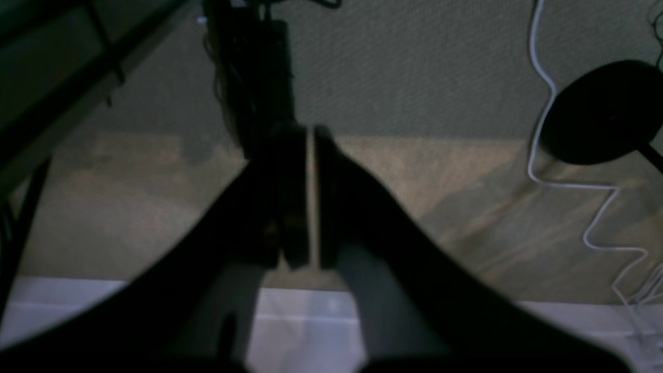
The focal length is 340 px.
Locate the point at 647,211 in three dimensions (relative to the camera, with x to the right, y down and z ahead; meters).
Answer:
(0.734, 0.058, 0.844)

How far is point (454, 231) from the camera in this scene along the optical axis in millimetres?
869

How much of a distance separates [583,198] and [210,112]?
83.5 cm

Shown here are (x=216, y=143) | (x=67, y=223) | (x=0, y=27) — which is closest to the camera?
(x=0, y=27)

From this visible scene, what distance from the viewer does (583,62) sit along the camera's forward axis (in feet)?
2.00

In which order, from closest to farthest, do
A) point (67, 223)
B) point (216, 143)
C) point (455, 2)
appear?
1. point (455, 2)
2. point (216, 143)
3. point (67, 223)

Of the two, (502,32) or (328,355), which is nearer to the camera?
(502,32)

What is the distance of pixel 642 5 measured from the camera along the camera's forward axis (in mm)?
555

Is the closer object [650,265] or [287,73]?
[287,73]

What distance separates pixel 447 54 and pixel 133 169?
661mm

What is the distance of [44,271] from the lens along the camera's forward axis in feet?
3.00

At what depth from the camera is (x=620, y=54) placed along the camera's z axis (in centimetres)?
60.5

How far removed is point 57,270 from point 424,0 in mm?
1116

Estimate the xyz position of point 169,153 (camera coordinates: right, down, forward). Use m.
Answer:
(-0.336, -0.068, 0.688)

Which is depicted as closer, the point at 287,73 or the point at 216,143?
the point at 287,73

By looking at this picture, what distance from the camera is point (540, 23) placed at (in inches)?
22.24

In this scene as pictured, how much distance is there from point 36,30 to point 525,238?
38.90 inches

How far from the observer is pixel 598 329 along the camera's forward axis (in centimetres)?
102.4

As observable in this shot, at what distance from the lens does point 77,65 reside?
15.8 centimetres

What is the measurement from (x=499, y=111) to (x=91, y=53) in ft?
2.19

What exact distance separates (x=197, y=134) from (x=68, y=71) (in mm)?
533

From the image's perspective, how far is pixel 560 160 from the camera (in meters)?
0.74

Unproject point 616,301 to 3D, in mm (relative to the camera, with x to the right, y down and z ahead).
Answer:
(844, 340, 1079)
